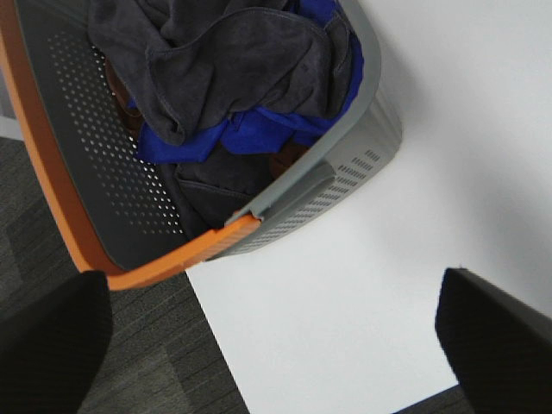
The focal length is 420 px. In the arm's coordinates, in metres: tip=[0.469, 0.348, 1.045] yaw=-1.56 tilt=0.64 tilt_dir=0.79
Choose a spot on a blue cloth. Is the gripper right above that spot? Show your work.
Blue cloth: pixel (251, 133)
Spot straight below the gripper: (422, 247)
Offset right in the picture ≈ -0.149 m
Offset up in the picture ≈ 0.108 m
Picture right, in the arm's axes = (cos(yaw), sin(yaw)) = (cos(-1.56), sin(-1.56)) = (0.011, -1.000)
Picture up, in the arm's axes = (-sin(yaw), cos(yaw)) = (1.000, 0.011)
Move = offset right × picture right + offset up × picture up = -0.149 × (0.011, -1.000) + 0.108 × (1.000, 0.011) = (0.106, 0.150) m
Target = tip + move = (0.469, 0.348) + (0.106, 0.150) = (0.575, 0.498) m
Distance to move = √(0.106² + 0.150²) = 0.184 m
Lined up (within 0.02 m)? 0.184 ≥ 0.02, so no
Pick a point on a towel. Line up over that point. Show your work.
Towel: pixel (225, 60)
Spot straight below the gripper: (422, 247)
Offset right in the picture ≈ -0.166 m
Offset up in the picture ≈ 0.176 m
Picture right, in the arm's axes = (cos(yaw), sin(yaw)) = (cos(-1.56), sin(-1.56)) = (0.011, -1.000)
Picture up, in the arm's axes = (-sin(yaw), cos(yaw)) = (1.000, 0.011)
Move = offset right × picture right + offset up × picture up = -0.166 × (0.011, -1.000) + 0.176 × (1.000, 0.011) = (0.174, 0.168) m
Target = tip + move = (0.469, 0.348) + (0.174, 0.168) = (0.643, 0.516) m
Distance to move = √(0.174² + 0.168²) = 0.242 m
Lined up before moving (within 0.02 m)? 0.242 ≥ 0.02, so no
